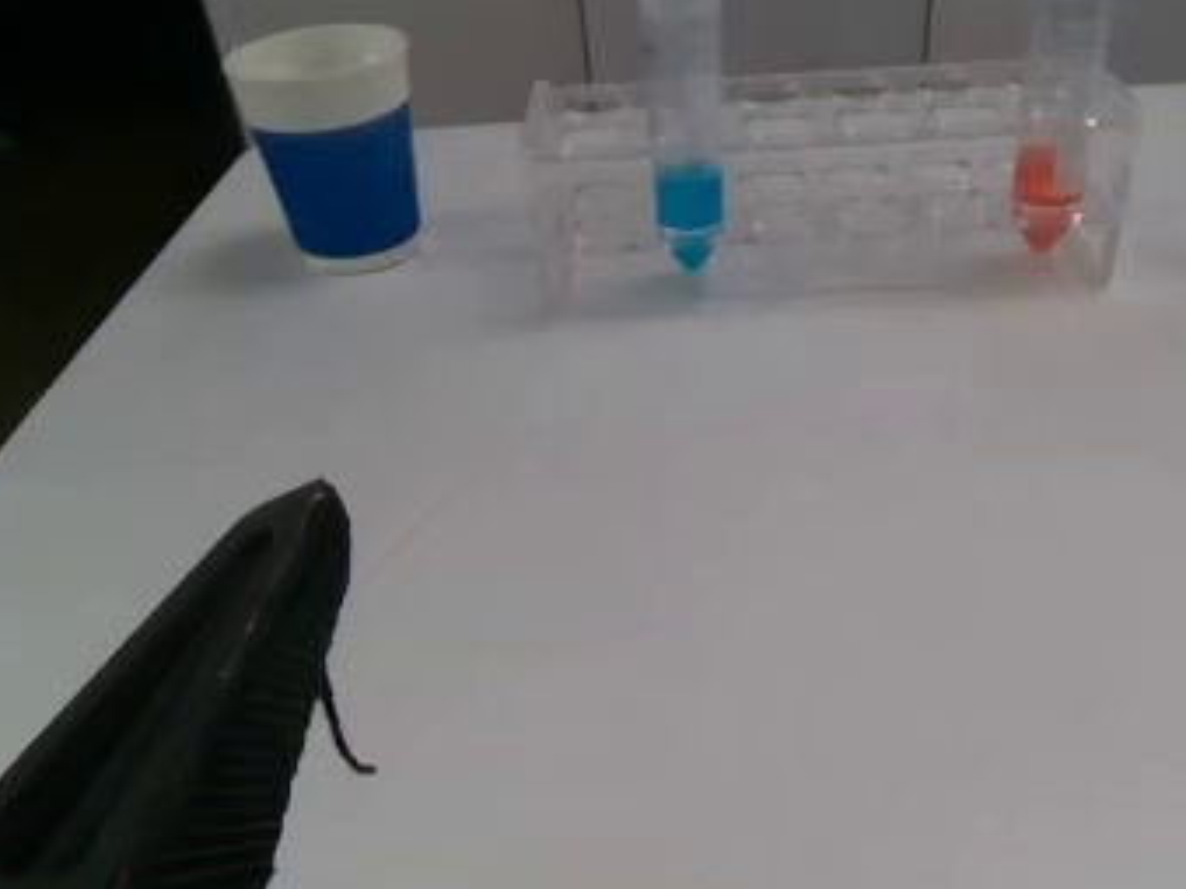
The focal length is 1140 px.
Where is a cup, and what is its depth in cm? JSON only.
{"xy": [323, 82], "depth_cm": 45.7}
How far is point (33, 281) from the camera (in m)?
2.346
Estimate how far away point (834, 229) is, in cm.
46.1
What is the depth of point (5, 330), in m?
2.190
